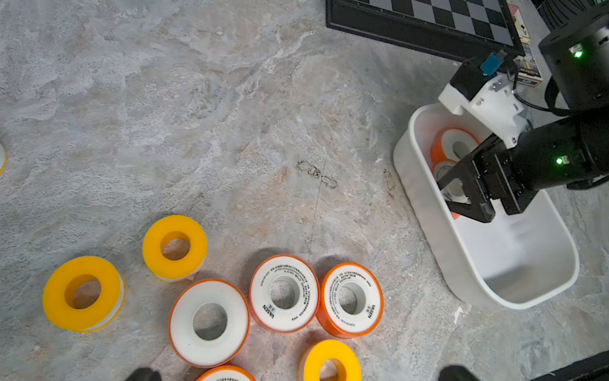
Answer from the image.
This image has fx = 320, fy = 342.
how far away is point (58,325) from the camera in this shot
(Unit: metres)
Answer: Its depth is about 0.266 metres.
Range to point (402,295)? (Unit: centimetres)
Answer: Depth: 37.5 centimetres.
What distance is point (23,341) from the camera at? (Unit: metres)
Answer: Depth: 0.276 metres.
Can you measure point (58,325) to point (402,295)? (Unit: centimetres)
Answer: It's about 33.8 centimetres.
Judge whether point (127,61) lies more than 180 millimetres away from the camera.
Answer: Yes.
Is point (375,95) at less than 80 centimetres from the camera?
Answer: Yes.
